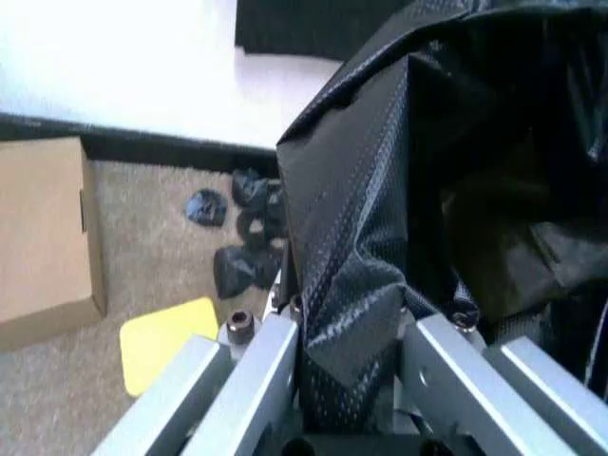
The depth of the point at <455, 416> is 71mm.
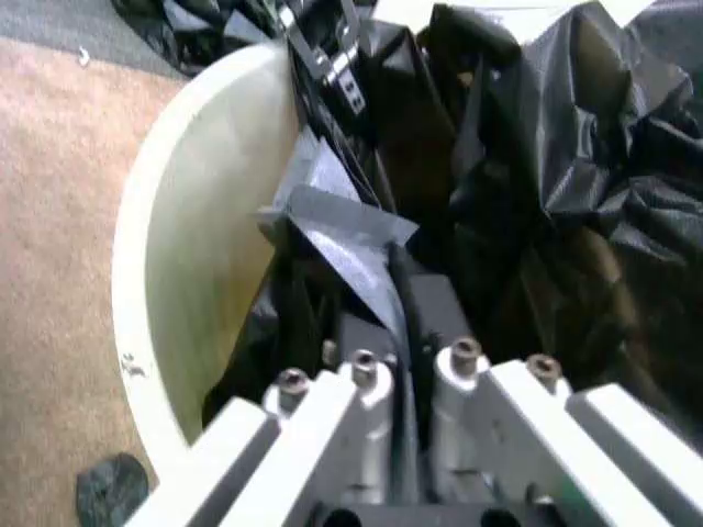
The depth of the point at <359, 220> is 137mm.
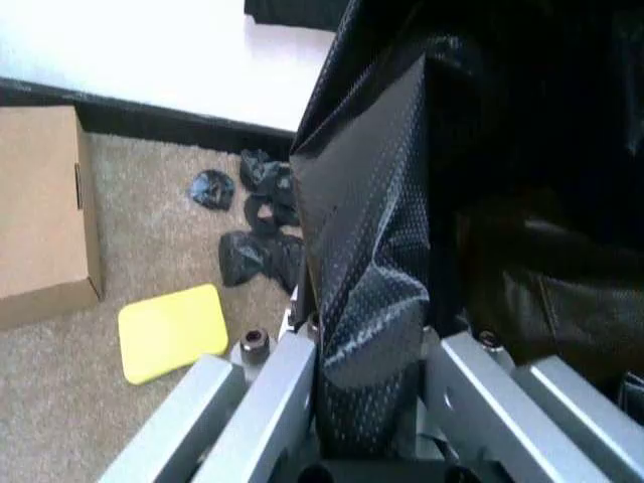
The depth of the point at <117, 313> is 390mm.
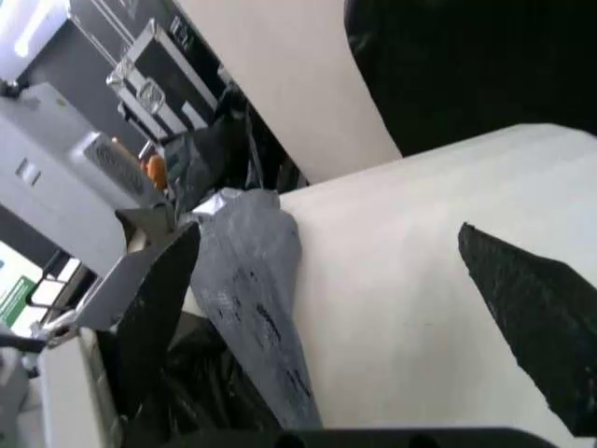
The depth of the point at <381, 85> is 423mm.
